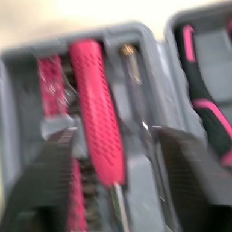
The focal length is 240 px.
A straight line from the hammer handle @ (94, 112) to the spot at (157, 94) would be 4.3 centimeters long.
Comparing the hammer handle @ (94, 112) with the spot at (191, 146), the nearer to the camera is the spot at (191, 146).
From the viewpoint of this photo, the spot at (105, 176) is 14.5 centimeters away.
The estimated depth of the spot at (197, 98) from the camera is 15.8 centimeters.
From the lens, the spot at (34, 5) is about 18.9 centimeters away.
The camera depth at the spot at (122, 59) is 16.9 centimeters.
